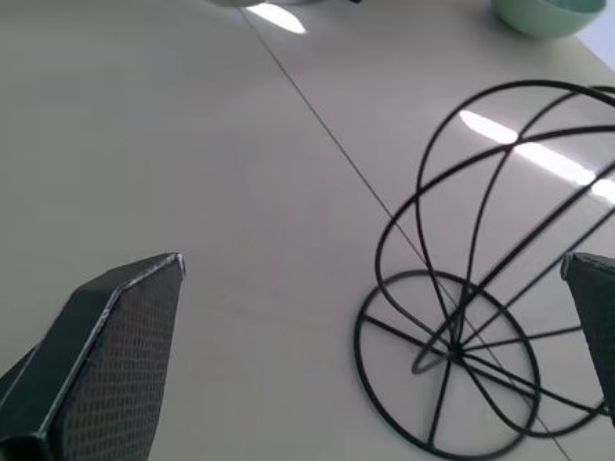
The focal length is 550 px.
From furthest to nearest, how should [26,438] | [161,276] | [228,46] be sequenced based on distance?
[228,46], [161,276], [26,438]

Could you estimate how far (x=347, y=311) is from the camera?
0.318 metres

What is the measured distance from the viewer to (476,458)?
0.939 feet

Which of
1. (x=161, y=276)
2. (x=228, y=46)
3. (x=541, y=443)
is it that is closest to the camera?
(x=161, y=276)

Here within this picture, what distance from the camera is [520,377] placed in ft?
1.066

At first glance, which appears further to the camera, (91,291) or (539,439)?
(539,439)

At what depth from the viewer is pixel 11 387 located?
61mm

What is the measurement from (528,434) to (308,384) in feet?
0.420

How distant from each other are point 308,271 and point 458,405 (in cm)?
11.2

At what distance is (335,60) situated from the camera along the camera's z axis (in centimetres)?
47.0

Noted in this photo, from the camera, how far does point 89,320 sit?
0.070m

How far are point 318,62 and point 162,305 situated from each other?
1.323 ft

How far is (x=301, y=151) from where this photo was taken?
0.390 metres

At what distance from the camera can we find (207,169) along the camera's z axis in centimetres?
35.3

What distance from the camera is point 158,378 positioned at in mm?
88

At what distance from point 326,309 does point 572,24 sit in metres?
0.439

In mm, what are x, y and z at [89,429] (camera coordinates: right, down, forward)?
(-26, 23, 63)

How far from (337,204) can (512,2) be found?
13.64 inches

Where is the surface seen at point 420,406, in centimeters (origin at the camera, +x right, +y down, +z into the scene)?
(6.1, 9.6, 29.7)

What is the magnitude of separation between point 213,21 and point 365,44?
13.9cm

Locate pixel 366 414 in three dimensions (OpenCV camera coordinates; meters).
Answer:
(0.031, 0.097, 0.287)

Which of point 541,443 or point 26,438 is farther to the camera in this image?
point 541,443

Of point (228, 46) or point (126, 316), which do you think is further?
point (228, 46)
